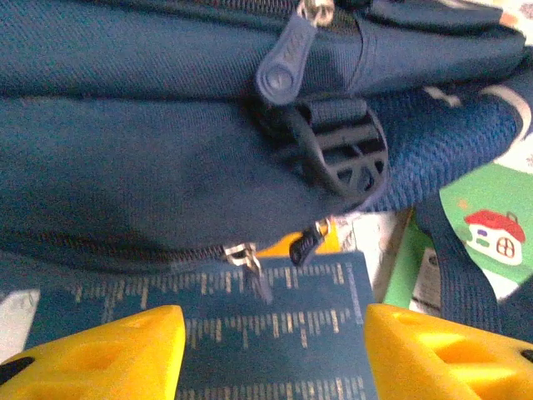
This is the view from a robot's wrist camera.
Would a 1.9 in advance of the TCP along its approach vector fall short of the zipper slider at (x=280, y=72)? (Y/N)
N
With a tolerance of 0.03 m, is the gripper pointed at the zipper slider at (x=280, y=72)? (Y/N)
N
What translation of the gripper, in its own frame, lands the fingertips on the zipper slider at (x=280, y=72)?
0.1 in to the right; 2.5 in up; 1.4 in forward
